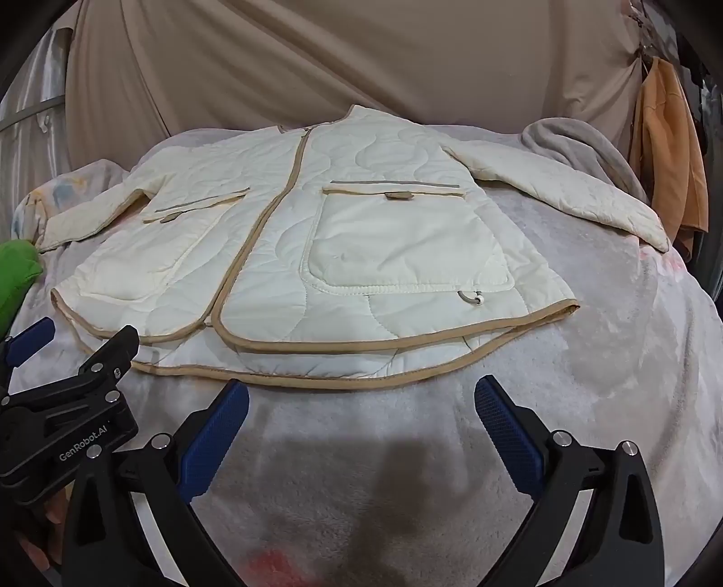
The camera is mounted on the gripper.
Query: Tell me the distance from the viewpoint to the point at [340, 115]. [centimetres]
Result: 54.4 centimetres
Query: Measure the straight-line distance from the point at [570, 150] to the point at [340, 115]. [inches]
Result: 20.8 inches
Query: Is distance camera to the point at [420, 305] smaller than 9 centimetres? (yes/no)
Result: No
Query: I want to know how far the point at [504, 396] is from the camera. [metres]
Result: 0.089 metres
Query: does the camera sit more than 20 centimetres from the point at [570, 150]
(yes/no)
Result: Yes
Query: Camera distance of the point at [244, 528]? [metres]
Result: 0.092 metres
